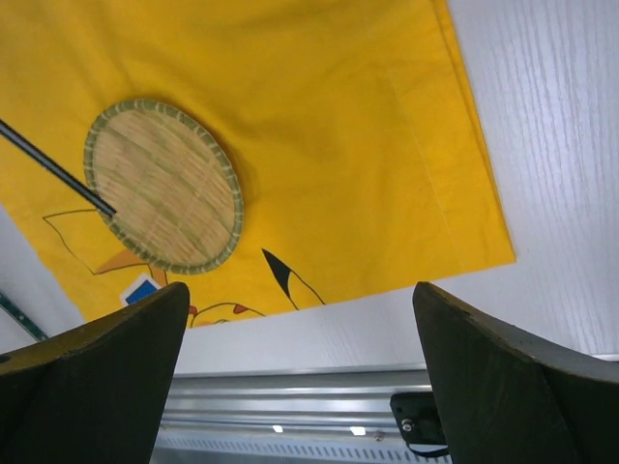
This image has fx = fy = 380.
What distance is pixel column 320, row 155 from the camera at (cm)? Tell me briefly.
Measured from the camera, pixel column 320, row 155 is 31.7 cm away.
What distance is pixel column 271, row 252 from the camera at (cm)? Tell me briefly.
Measured from the camera, pixel column 271, row 252 is 38.1 cm away.
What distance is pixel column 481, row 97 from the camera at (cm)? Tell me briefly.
Measured from the camera, pixel column 481, row 97 is 26.4 cm away.
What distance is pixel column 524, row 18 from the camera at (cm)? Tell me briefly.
Measured from the camera, pixel column 524, row 18 is 23.7 cm away.
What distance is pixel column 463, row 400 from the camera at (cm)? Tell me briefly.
Measured from the camera, pixel column 463, row 400 is 10.3 cm away.
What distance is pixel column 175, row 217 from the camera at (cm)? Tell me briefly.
Measured from the camera, pixel column 175, row 217 is 39.1 cm away.
